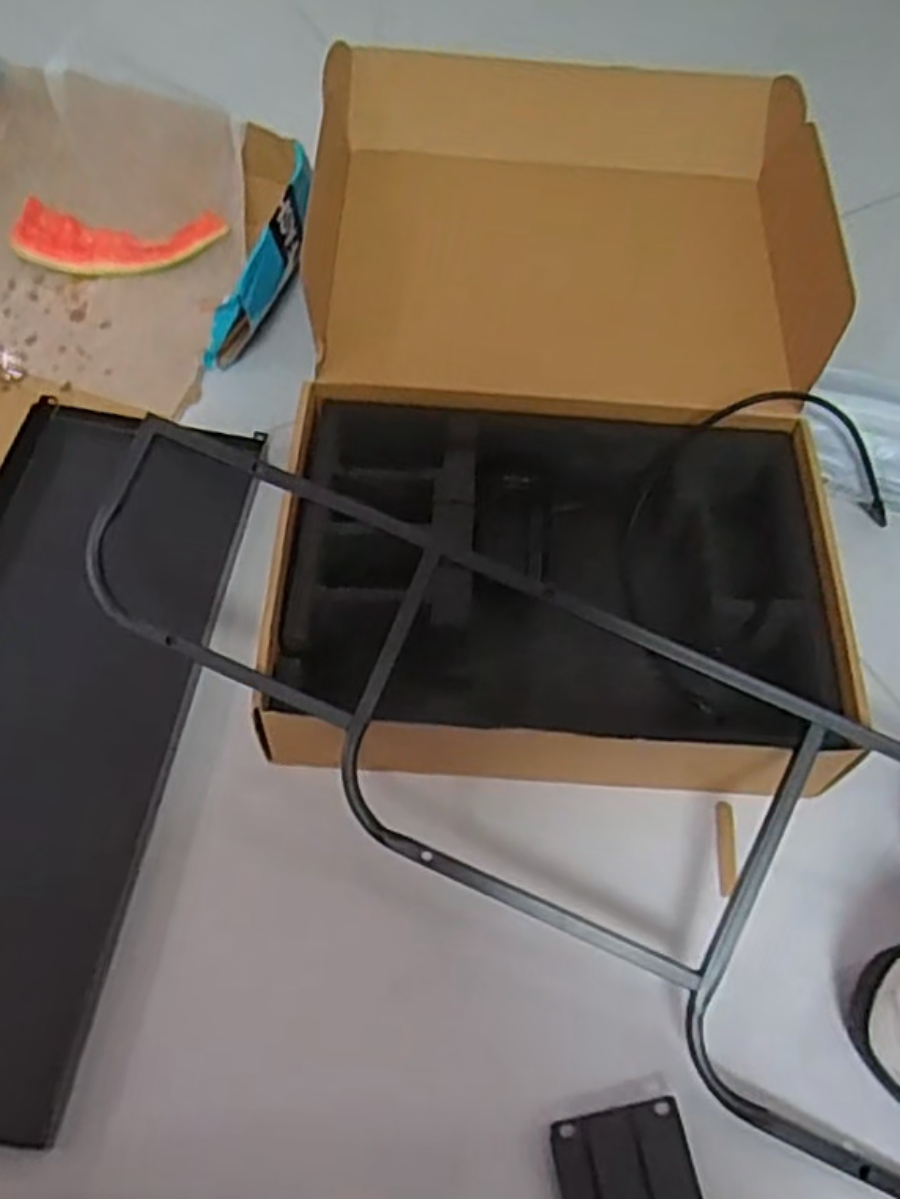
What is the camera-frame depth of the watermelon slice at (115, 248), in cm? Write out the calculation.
Opposite edges: (16, 218), (225, 236)
Physical size across the view: about 18.2 cm
Size in pixels = sqrt((225 - 16)^2 + (236 - 218)^2) = 210 px
Focal length: about 940 px
Depth = focal length * physical size / size in pixels = 940 * 18.2 / 210 = 81.5 cm
